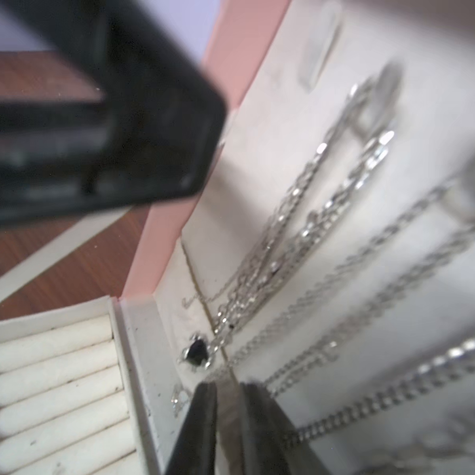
<question>Measure how far the dark pendant at (x=198, y=355) is from the gripper's fingertips.
A: 2 cm
B: 1 cm
C: 4 cm</question>
<answer>A</answer>
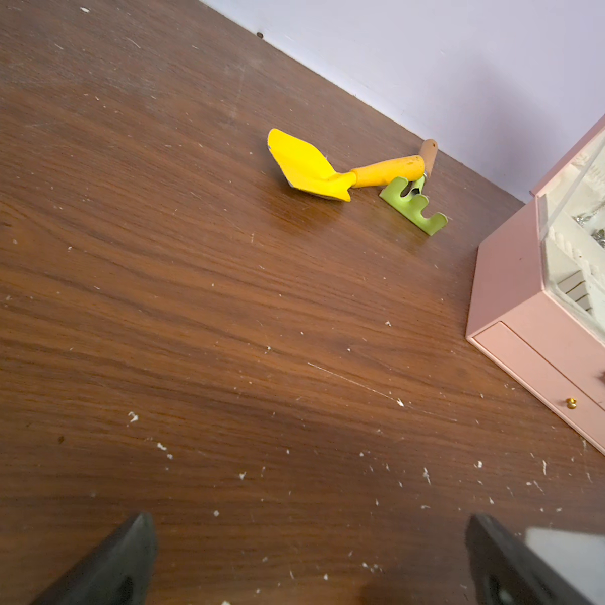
<question>Measure how far the wooden handle at (x=378, y=173) is from the gripper's fingertips.
A: 33 cm
B: 18 cm</question>
<answer>A</answer>
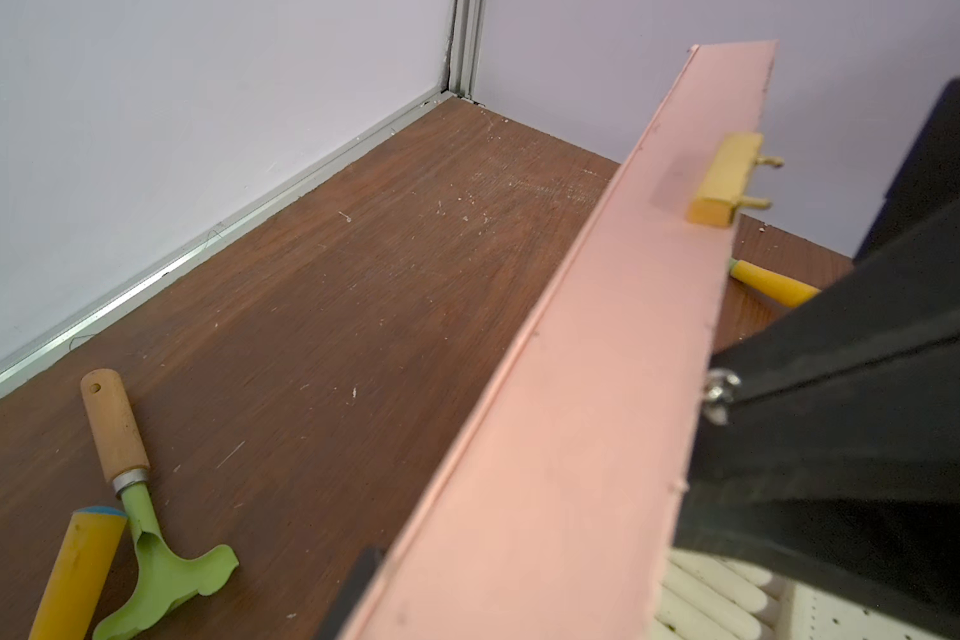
<question>Measure how far the wooden handle at (x=108, y=408) is from the gripper's fingertips.
A: 242 cm
B: 30 cm
C: 60 cm
D: 120 cm</question>
<answer>B</answer>
